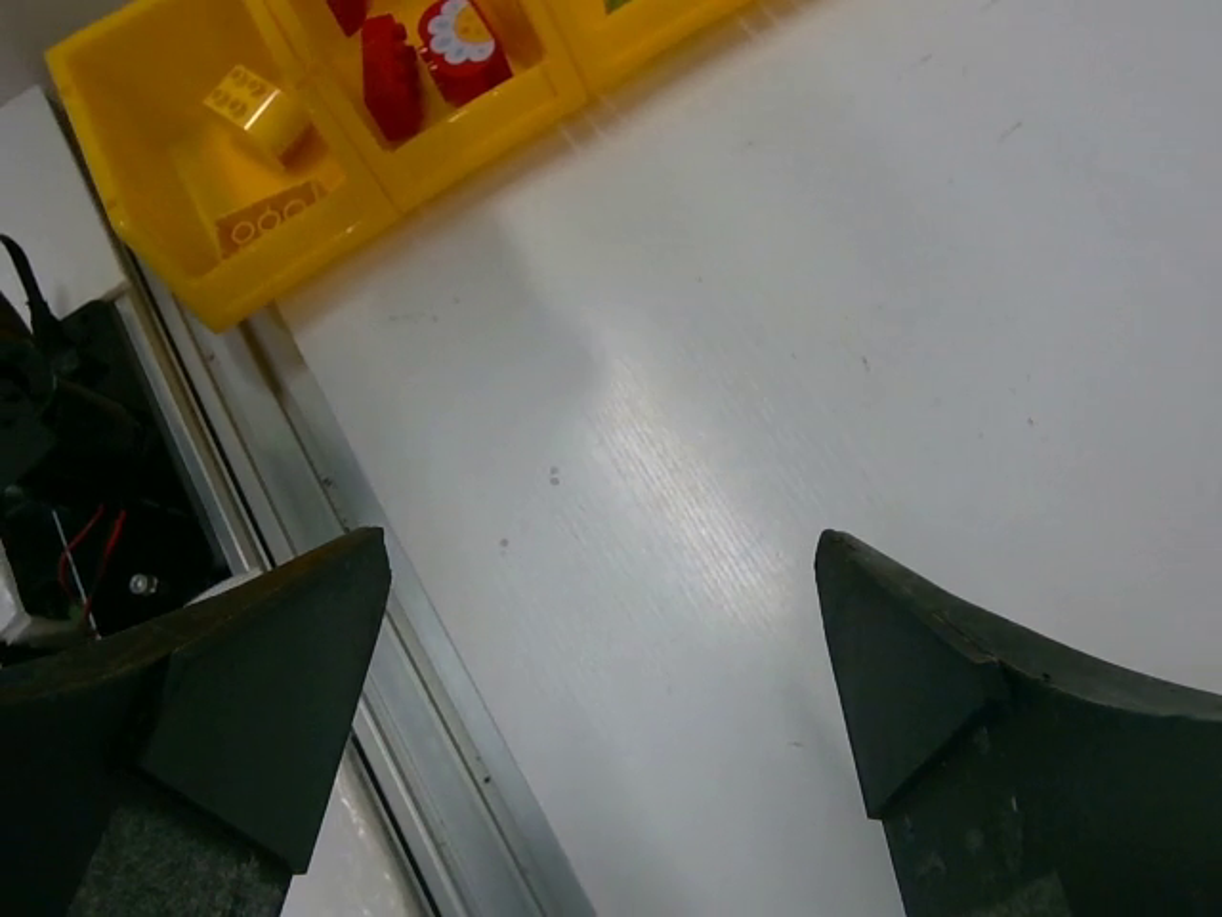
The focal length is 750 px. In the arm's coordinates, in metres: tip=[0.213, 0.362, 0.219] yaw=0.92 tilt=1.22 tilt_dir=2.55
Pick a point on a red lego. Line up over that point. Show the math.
Red lego: pixel (392, 75)
Going straight down, the gripper lands at: (694, 647)
Offset right in the image ≈ -0.159 m
Offset up in the image ≈ 0.314 m
Image right, in the arm's axes = (cos(yaw), sin(yaw)) = (cos(0.92), sin(0.92)) = (0.606, 0.796)
Image up, in the arm's axes = (-sin(yaw), cos(yaw)) = (-0.796, 0.606)
Move = offset right × image right + offset up × image up = -0.159 × (0.606, 0.796) + 0.314 × (-0.796, 0.606) = (-0.346, 0.064) m
Goal = tip + move = (0.213, 0.362) + (-0.346, 0.064) = (-0.133, 0.426) m
Distance to move = √((-0.346)² + 0.064²) = 0.352 m
Lined up to begin with (within 0.02 m)? 0.352 ≥ 0.02, so no
